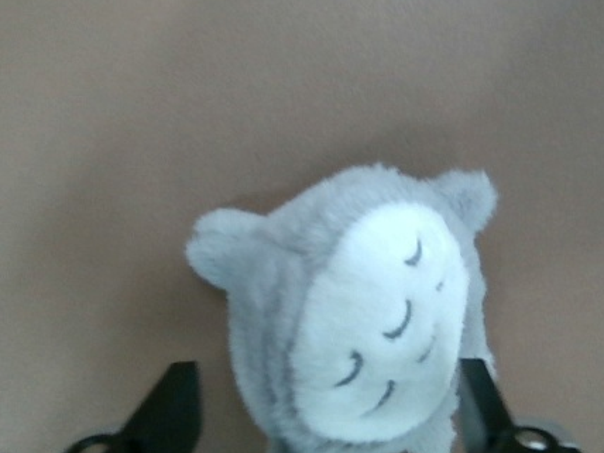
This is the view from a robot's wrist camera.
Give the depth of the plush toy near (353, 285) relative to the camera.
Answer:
0.137m
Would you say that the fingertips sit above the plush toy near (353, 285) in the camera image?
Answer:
no
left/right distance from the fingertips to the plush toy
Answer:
right: 0.008m
